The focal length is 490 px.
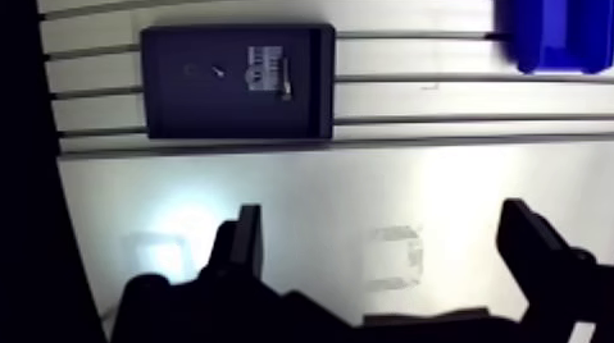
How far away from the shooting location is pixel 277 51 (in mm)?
527

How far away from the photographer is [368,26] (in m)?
0.524

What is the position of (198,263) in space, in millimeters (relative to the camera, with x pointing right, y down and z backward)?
(-142, 120, -624)

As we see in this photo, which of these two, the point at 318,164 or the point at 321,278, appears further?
the point at 321,278

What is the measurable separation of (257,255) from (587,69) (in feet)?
1.700

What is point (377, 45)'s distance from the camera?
0.534m

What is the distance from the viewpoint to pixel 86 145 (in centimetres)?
57.1

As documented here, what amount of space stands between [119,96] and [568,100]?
1.825 feet

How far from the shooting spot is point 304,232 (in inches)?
24.08

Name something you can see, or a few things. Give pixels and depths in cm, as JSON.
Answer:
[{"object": "flat dark-blue tray", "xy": [186, 110], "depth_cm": 55.1}]

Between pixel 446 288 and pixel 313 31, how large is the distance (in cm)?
39.1

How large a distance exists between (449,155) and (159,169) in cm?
34.8

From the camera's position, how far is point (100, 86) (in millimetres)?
542

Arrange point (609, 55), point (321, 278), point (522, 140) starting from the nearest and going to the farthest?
point (609, 55)
point (522, 140)
point (321, 278)

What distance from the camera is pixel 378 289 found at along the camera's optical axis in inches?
25.62

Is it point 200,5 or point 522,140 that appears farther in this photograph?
point 522,140

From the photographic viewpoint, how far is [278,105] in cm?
55.1

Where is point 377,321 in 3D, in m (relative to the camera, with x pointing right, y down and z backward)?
(0.100, 0.214, -0.671)
